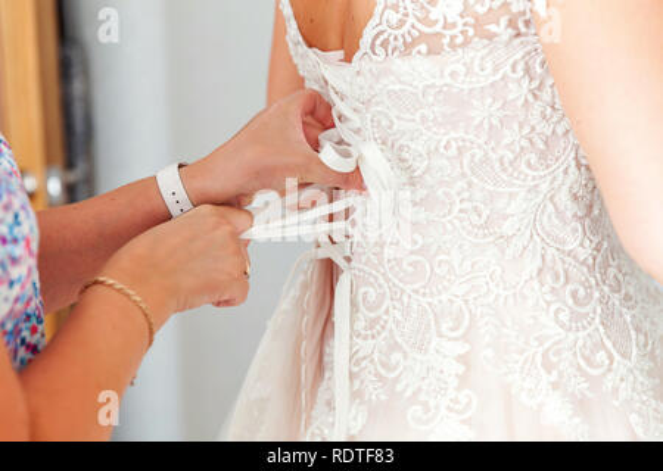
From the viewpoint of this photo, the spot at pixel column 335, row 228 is 110.8 cm away.
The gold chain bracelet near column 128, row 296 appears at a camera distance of 88.9 cm.
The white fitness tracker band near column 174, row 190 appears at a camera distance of 111.0 cm.
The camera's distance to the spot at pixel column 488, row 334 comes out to 103.2 cm.
